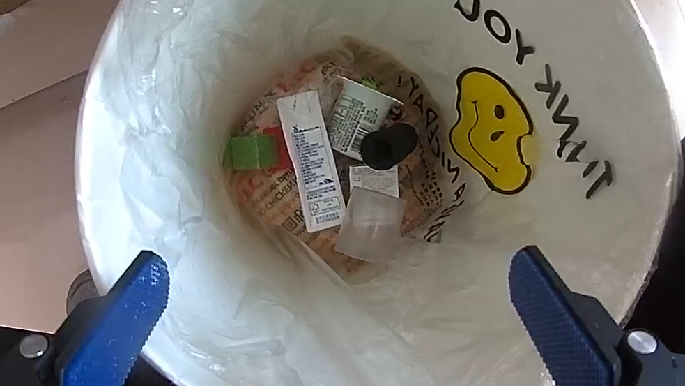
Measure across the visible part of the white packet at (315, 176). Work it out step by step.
Real size ≈ 12.0 cm
Opposite edges: (296, 94), (328, 228)
Size in the image = sqrt((328 - 296)^2 + (228 - 94)^2) = 138 px
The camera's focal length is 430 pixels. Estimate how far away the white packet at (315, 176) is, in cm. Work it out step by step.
Depth = focal length * real size / size in the image = 430 * 12.0 / 138 = 37.4 cm
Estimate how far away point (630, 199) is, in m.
0.174
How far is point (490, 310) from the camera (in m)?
0.203
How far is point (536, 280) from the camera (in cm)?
9.5
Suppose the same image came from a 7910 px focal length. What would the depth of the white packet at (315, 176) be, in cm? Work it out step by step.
Depth = focal length * real size / size in the image = 7910 * 12.0 / 138 = 687.8 cm
